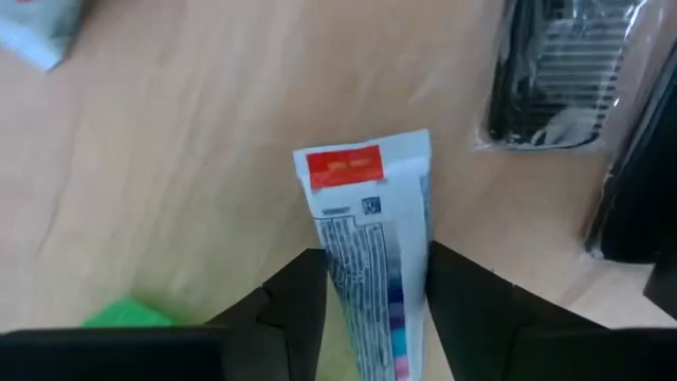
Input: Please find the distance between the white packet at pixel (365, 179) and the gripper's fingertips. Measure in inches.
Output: around 1.3 inches
